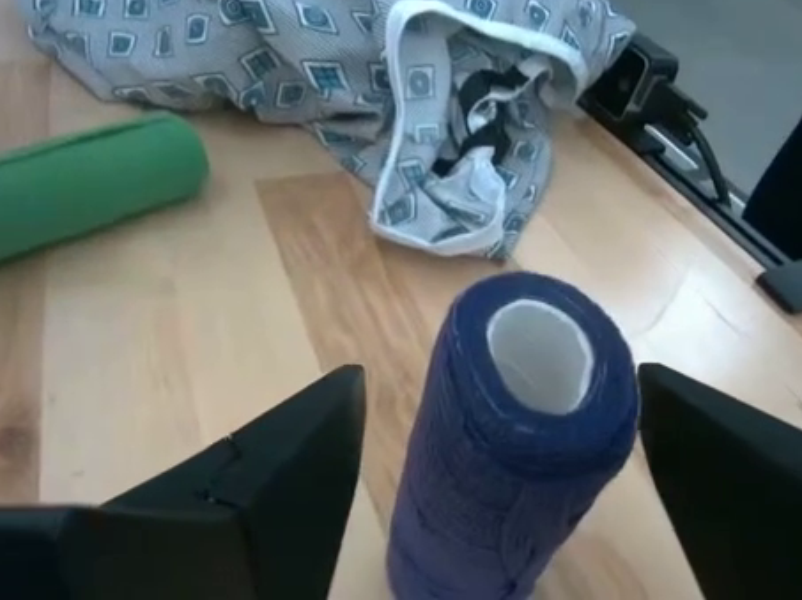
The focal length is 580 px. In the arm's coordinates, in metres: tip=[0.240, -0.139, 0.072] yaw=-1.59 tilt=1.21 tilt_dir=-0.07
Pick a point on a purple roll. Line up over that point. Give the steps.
Purple roll: at (516, 432)
Where the gripper would land: (510, 386)
Offset right in the picture ~ -0.004 m
Offset up in the picture ~ -0.021 m
Picture right, in the arm's axes = (cos(yaw), sin(yaw)) = (cos(-1.59), sin(-1.59)) = (-0.019, -1.000)
Picture up, in the arm's axes = (-sin(yaw), cos(yaw)) = (1.000, -0.019)
Move = offset right * picture right + offset up * picture up = -0.004 * (-0.019, -1.000) + (-0.021) * (1.000, -0.019) = (-0.021, 0.004) m
Target = tip + move = (0.240, -0.139) + (-0.021, 0.004) = (0.219, -0.135) m
Distance to move = sqrt((-0.021)**2 + 0.004**2) = 0.021 m
Lined up to begin with (within 0.02 m)? 0.021 >= 0.02, so no
